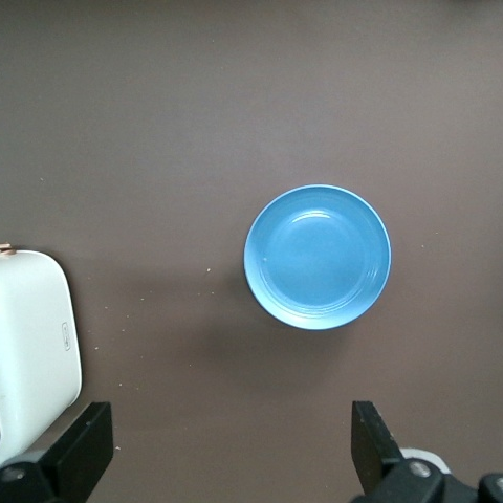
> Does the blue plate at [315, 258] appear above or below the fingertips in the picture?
The blue plate at [315, 258] appears above the fingertips in the picture.
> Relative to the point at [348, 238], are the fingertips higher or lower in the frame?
The fingertips are lower in the frame.
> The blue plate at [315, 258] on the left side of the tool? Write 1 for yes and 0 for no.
0
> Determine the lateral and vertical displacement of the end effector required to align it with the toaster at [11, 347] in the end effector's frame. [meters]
It's 0.253 meters to the left and 0.058 meters down in the gripper's frame.
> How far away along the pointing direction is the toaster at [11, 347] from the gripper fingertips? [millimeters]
The toaster at [11, 347]: 257 millimeters.
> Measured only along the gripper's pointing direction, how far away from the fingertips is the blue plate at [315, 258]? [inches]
16.0 inches more.
